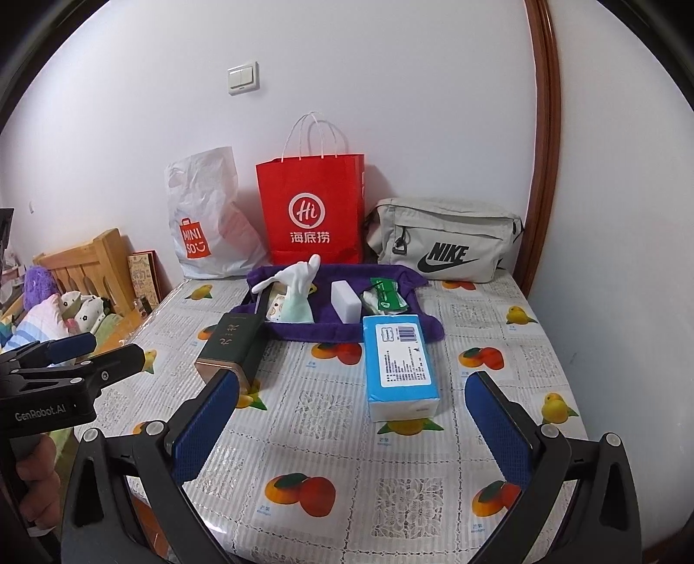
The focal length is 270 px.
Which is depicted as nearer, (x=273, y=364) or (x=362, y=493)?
(x=362, y=493)

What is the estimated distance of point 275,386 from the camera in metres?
0.379

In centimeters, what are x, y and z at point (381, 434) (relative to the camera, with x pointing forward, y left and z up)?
(31.1, -3.7, -18.0)

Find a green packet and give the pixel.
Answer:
(386, 295)

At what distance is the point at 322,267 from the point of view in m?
0.606

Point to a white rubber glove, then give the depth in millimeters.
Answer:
[295,286], 477 millimeters

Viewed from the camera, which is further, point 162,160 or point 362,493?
point 162,160

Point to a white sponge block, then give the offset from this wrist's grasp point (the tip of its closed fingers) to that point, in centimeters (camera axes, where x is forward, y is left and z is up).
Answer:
(345, 301), offset (33.2, 1.3, 2.5)

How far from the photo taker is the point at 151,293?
0.823m

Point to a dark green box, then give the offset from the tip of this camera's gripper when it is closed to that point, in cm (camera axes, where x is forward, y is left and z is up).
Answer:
[230,347], offset (23.0, 18.1, -4.0)

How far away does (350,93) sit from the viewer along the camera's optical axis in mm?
516

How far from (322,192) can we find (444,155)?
0.330 meters

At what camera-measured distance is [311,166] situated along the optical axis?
518 mm

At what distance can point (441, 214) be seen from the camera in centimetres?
54.9

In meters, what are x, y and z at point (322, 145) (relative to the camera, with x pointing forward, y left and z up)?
(0.596, 0.076, 0.376)

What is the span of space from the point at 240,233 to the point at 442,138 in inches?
21.67

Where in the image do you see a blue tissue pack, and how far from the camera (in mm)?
(399, 360), 343 mm

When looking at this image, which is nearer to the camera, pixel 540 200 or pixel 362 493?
pixel 362 493

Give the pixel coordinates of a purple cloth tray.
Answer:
[347, 332]

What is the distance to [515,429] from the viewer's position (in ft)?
0.219

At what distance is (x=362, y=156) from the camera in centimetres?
57.1

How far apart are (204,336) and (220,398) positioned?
1.477 feet

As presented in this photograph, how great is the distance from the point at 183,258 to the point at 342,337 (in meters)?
0.481
